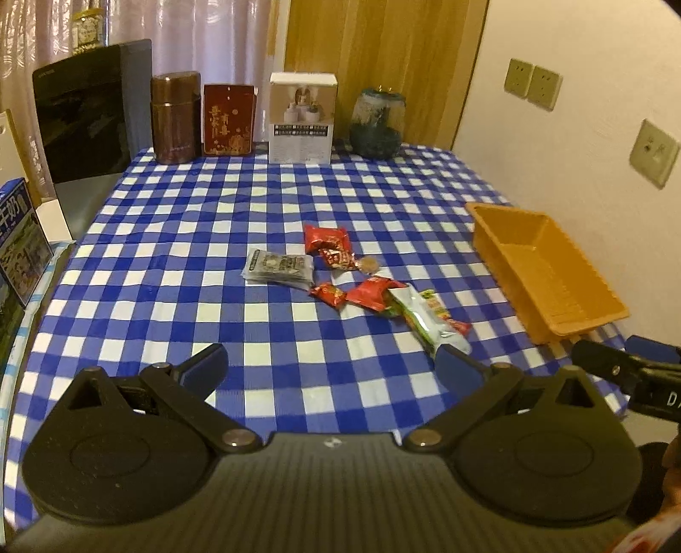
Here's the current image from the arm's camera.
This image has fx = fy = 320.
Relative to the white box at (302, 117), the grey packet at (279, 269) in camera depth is closer.
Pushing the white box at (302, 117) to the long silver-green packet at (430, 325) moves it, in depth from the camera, closer
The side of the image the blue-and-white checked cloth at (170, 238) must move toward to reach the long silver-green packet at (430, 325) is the right.
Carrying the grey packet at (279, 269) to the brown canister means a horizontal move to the left in the frame.
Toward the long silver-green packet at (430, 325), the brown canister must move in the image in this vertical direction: down.
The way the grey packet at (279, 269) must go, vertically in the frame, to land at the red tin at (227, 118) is up.
